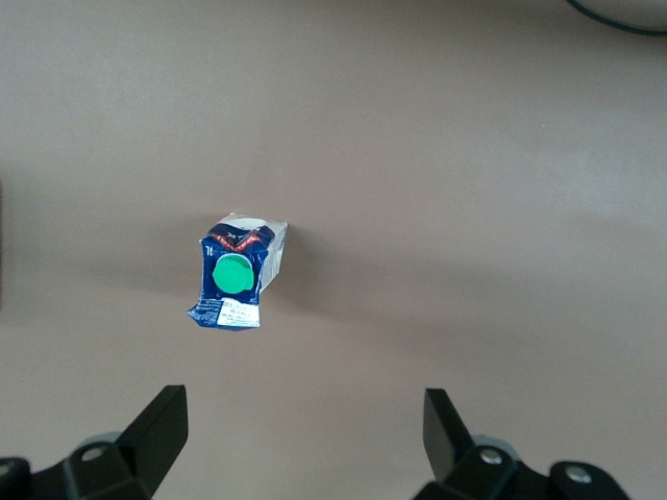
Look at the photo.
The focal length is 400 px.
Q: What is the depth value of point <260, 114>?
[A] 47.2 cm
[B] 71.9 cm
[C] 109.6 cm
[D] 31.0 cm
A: A
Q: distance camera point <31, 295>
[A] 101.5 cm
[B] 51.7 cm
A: B
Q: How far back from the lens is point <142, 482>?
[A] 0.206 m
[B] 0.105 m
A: B
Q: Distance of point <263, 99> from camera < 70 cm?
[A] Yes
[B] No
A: A
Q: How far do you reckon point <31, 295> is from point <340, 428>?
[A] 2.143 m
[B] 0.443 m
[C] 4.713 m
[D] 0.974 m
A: B
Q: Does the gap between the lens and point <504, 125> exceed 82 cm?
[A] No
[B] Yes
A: A
